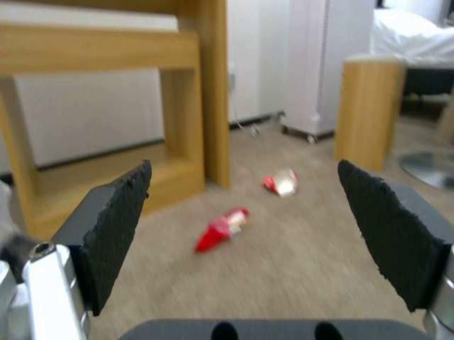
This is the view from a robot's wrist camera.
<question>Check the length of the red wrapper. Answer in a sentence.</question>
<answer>The span of the red wrapper along its longest direction is 22.4 centimeters.</answer>
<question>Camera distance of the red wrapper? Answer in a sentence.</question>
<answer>The red wrapper lies at roughly 74.1 centimeters from the camera.</answer>
